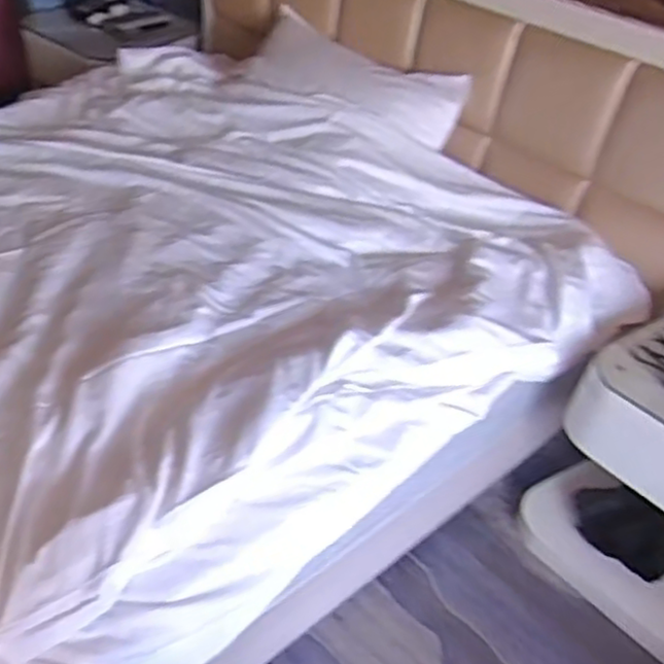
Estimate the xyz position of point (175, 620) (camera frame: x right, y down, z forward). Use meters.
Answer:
(-0.237, 0.437, 1.019)

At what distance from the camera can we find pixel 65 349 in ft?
4.313

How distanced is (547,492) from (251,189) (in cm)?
99.4

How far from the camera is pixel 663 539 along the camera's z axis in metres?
1.559

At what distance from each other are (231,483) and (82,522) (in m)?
0.239

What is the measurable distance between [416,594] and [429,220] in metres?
0.854

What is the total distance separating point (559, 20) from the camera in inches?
67.03

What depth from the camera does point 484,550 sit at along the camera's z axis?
173.4cm

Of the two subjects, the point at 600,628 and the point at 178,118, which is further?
the point at 178,118

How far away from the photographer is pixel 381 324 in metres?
1.501

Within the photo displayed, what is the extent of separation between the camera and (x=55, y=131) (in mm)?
1974

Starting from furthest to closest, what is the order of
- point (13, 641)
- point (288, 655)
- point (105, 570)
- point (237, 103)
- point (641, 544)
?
point (237, 103) > point (641, 544) > point (288, 655) > point (105, 570) > point (13, 641)

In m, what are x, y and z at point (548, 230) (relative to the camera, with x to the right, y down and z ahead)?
(0.457, -0.204, 1.686)

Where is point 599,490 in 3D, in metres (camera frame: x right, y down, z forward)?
(0.582, 0.363, 1.639)

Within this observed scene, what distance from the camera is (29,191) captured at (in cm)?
177.2

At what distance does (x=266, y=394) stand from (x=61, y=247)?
668 mm

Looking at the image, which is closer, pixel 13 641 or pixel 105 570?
pixel 13 641

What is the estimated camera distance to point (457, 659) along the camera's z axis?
147.3cm

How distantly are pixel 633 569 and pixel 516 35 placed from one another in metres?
1.226

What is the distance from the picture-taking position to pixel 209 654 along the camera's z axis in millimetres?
1035

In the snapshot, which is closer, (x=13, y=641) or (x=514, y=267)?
(x=13, y=641)

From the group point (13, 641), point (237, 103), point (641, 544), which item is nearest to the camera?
point (13, 641)

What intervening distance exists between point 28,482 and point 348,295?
78.6 centimetres
